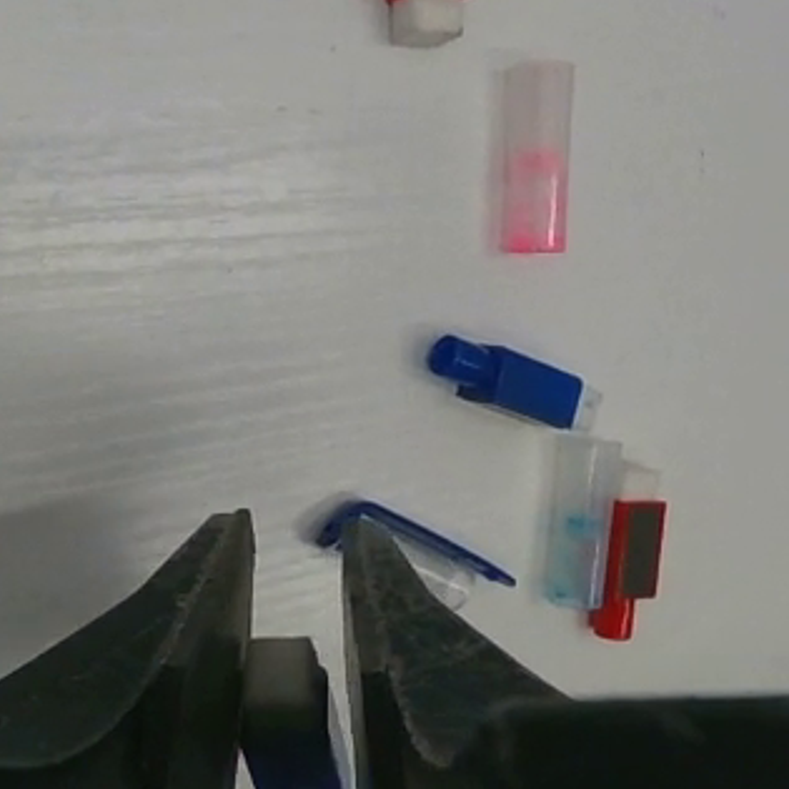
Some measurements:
Prompt: What's the biggest dimension of the translucent pink cap (cm)?
Response: 3.9 centimetres

Prompt: What does the translucent pink cap measure across (cm)?
Response: 1.3 centimetres

